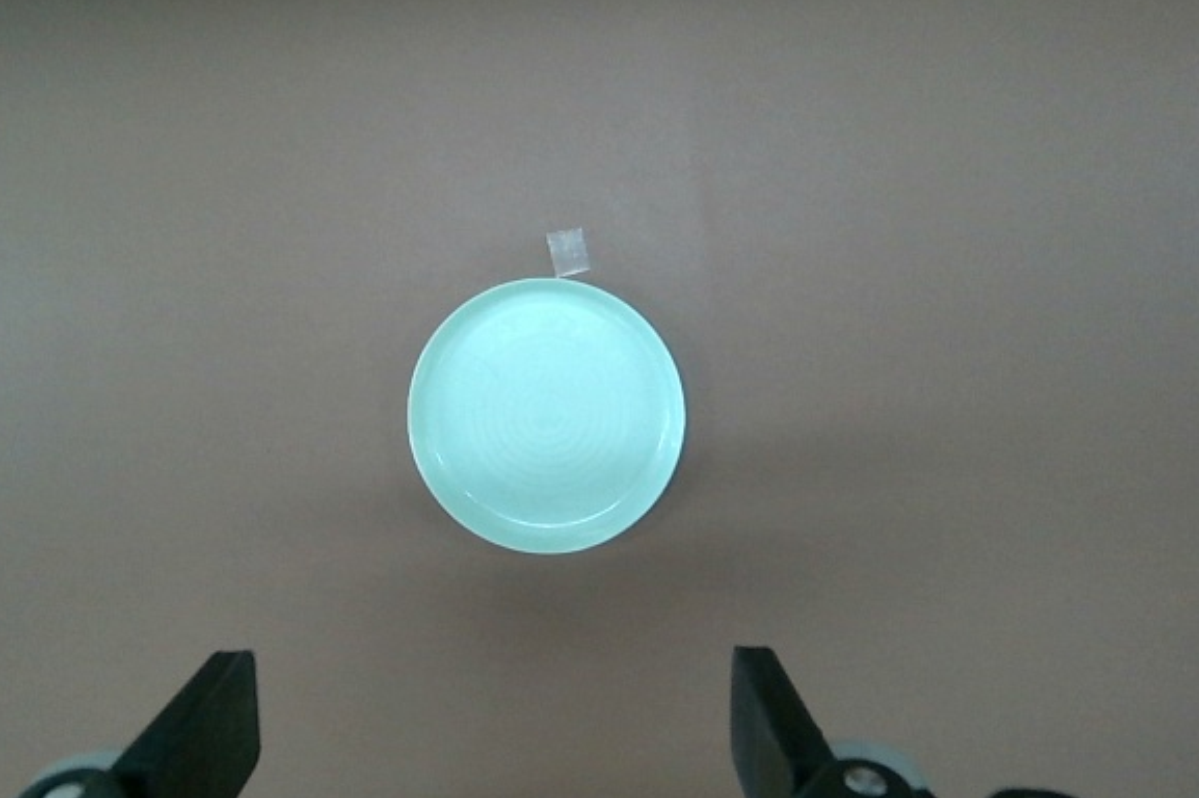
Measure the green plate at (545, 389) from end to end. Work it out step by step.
Actual size ~ 18.4 cm
Opposite edges: (408, 415), (684, 415)
Apparent size = 684 - 408 = 276 px
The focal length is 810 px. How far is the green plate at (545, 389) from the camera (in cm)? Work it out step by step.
Distance = focal length * actual size / apparent size = 810 * 18.4 / 276 = 54.0 cm
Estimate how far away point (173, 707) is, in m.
0.13
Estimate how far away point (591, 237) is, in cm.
54.1
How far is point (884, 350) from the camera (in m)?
0.53
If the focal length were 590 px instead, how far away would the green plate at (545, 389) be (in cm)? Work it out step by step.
Distance = focal length * actual size / apparent size = 590 * 18.4 / 276 = 39.3 cm
